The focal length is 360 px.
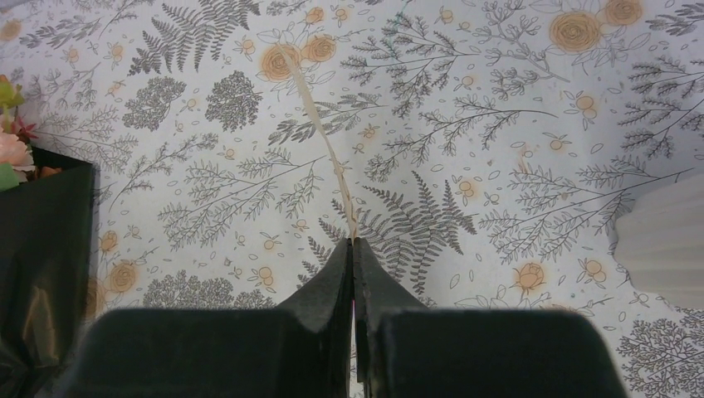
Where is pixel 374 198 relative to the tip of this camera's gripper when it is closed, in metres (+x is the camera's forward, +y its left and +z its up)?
(0.152, -0.016, 0.022)

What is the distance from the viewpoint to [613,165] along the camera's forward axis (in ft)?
0.892

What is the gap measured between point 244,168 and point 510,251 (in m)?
0.238

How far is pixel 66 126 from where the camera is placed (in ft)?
1.243

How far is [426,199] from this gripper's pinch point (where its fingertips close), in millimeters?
157

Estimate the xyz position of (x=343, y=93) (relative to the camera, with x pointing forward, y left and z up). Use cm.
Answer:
(32.6, 1.1, 10.0)

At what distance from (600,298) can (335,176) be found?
0.727ft

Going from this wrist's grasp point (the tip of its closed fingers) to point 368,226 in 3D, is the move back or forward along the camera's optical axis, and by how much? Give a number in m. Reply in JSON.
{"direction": "forward", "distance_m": 0.148}

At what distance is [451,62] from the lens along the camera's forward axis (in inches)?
12.32

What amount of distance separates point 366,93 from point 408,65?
0.045 metres

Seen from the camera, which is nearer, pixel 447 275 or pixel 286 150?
pixel 447 275

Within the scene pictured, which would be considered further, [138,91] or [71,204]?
[138,91]

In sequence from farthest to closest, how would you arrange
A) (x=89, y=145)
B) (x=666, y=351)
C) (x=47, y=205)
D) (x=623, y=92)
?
(x=89, y=145)
(x=47, y=205)
(x=623, y=92)
(x=666, y=351)

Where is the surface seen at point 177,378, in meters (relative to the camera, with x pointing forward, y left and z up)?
(0.030, 0.015, -0.015)

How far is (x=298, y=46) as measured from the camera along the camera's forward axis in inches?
13.59

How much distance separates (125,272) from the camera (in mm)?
330

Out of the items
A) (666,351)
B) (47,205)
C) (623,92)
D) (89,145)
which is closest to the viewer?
(666,351)

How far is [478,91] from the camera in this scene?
0.995ft

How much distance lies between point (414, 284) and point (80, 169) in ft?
1.055

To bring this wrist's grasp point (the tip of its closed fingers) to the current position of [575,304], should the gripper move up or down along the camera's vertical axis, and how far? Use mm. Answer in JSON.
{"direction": "down", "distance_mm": 56}

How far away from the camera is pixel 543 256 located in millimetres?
268

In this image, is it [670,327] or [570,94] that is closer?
[670,327]

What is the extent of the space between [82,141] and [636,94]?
0.515 metres

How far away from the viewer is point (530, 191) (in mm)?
279

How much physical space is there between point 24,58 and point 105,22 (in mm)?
107

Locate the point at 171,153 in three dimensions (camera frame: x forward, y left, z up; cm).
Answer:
(34.7, 17.9, 4.8)

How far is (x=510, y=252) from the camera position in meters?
0.273
